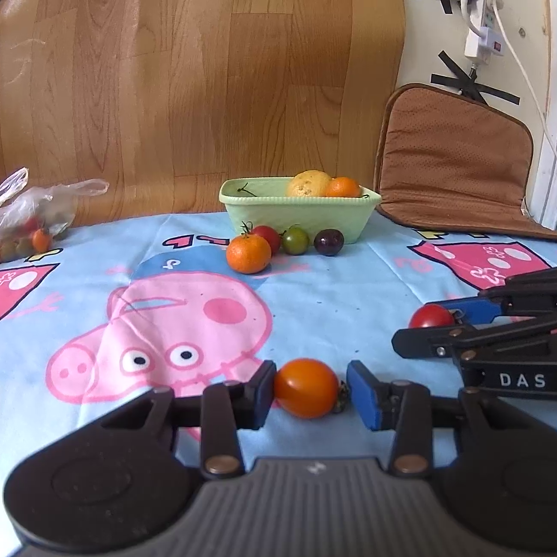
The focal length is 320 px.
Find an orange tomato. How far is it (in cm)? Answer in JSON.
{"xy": [306, 388], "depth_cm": 13.3}
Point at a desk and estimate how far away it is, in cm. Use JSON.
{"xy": [351, 291], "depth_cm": 25.3}
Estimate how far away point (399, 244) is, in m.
0.352
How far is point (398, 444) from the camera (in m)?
0.065
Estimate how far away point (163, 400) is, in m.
0.081
